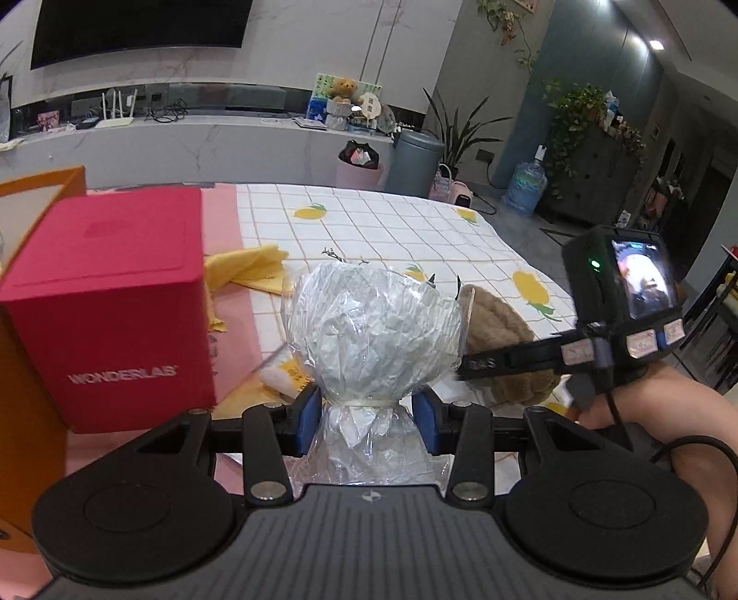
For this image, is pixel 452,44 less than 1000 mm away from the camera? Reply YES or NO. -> NO
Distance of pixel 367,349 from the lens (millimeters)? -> Looks like 116 mm.
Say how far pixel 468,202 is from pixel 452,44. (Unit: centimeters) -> Just about 111.3 cm.
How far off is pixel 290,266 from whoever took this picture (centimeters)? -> 38.8 cm, roughly.
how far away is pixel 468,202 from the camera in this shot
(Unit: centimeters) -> Pixel 468,202 sits about 158.3 cm away.
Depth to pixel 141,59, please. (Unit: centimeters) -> It's about 110.4 cm away.
